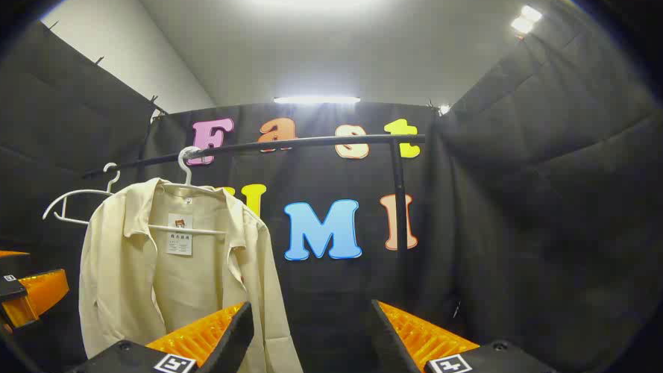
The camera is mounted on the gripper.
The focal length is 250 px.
Operator: Estimate, in the real 3D scene, the distance from pixel (491,105) to pixel (251,38).
Robot: 2.33 m.
Operator: distance from pixel (300,201) to pixel (385,59)?
Robot: 2.28 m.
Operator: Which object lies further away from the lens, pixel (300,201) or pixel (385,59)?
Robot: Pixel (385,59).
Operator: Depth to pixel (251,38), please.
Robot: 1.96 m.
